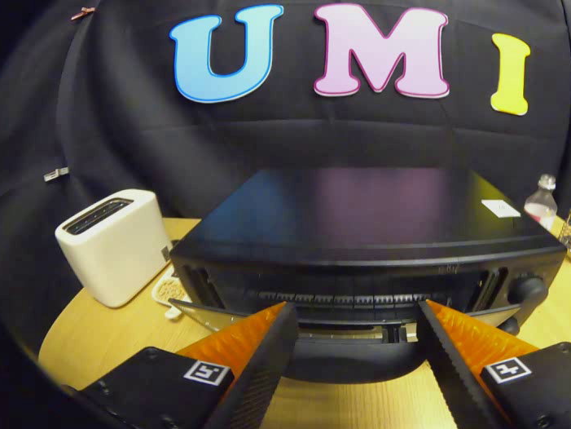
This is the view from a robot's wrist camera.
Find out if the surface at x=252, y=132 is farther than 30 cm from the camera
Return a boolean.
true
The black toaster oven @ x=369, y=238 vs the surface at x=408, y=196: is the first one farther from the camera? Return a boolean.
false
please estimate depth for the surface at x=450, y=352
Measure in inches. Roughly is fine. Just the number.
3
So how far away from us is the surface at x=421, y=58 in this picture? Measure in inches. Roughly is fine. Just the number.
20
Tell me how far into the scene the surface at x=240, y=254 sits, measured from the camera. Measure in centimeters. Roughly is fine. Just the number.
21
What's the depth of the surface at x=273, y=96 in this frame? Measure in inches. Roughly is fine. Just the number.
25
